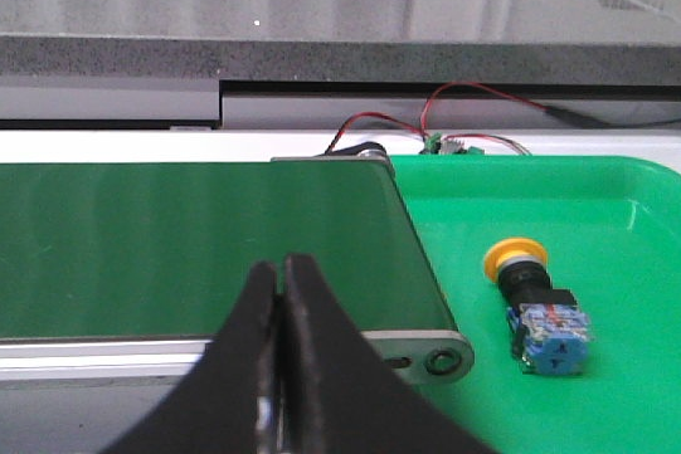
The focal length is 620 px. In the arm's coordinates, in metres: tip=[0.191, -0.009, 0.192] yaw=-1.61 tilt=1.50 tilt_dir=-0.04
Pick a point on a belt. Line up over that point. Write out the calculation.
Belt: pixel (130, 247)
Where the gripper would land: below the image
Offset right in the image: about -0.081 m
Offset up in the image: about 0.170 m
Image right, in the arm's axes = (cos(yaw), sin(yaw)) = (cos(-1.61), sin(-1.61)) = (-0.039, -0.999)
Image up, in the arm's axes = (-sin(yaw), cos(yaw)) = (0.999, -0.039)
Move = offset right * image right + offset up * image up = -0.081 * (-0.039, -0.999) + 0.170 * (0.999, -0.039) = (0.173, 0.074) m
Goal = tip + move = (0.191, -0.009) + (0.173, 0.074) = (0.364, 0.065) m
Distance to move = sqrt(0.173^2 + 0.074^2) = 0.188 m
Lined up before the move (within 0.02 m)? 0.188 >= 0.02, so no
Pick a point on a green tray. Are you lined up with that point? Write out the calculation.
Green tray: pixel (622, 227)
Where the gripper would land: below the image
Offset right in the image: about 0.242 m
Offset up in the image: about 0.293 m
Image right, in the arm's axes = (cos(yaw), sin(yaw)) = (cos(-1.61), sin(-1.61)) = (-0.039, -0.999)
Image up, in the arm's axes = (-sin(yaw), cos(yaw)) = (0.999, -0.039)
Move = offset right * image right + offset up * image up = 0.242 * (-0.039, -0.999) + 0.293 * (0.999, -0.039) = (0.283, -0.253) m
Goal = tip + move = (0.191, -0.009) + (0.283, -0.253) = (0.474, -0.262) m
Distance to move = sqrt(0.283^2 + (-0.253)^2) = 0.380 m
Lined up (within 0.02 m)? 0.380 >= 0.02, so no
